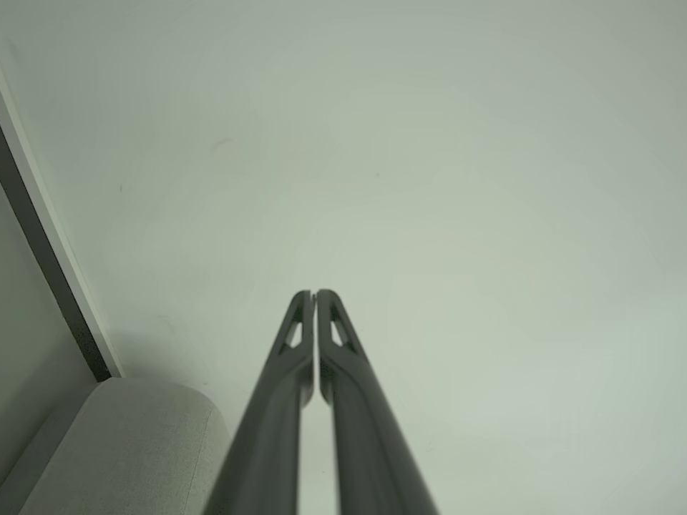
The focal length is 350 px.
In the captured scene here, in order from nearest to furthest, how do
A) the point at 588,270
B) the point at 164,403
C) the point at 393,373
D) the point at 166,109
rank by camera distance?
the point at 166,109, the point at 164,403, the point at 588,270, the point at 393,373

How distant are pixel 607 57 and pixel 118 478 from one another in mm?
918

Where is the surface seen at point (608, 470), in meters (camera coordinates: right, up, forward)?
(0.839, -0.673, 1.122)

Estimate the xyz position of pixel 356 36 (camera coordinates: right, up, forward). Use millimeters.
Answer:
(16, 288, 465)

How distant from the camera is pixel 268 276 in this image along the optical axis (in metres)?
0.645

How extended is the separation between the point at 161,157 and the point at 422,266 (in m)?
0.480

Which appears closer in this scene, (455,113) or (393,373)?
(455,113)

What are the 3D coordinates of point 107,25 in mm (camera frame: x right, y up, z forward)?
(-304, 303, 422)

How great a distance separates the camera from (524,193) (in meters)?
0.604

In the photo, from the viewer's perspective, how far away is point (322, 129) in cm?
52.1

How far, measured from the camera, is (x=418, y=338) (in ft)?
2.484

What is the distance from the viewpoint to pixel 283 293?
66.9 centimetres

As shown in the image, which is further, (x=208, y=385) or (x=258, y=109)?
(x=208, y=385)

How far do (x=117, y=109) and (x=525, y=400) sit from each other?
41.47 inches

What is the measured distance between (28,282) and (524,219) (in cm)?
87.8

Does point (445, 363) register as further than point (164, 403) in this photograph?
Yes

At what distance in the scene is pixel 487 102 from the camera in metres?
0.525

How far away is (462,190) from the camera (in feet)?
1.943

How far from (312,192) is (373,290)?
0.230m

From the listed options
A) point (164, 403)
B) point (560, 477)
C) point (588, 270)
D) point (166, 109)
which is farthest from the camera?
point (560, 477)

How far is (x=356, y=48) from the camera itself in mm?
472

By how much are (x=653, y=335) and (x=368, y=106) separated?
799 millimetres

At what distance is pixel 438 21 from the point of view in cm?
46.7
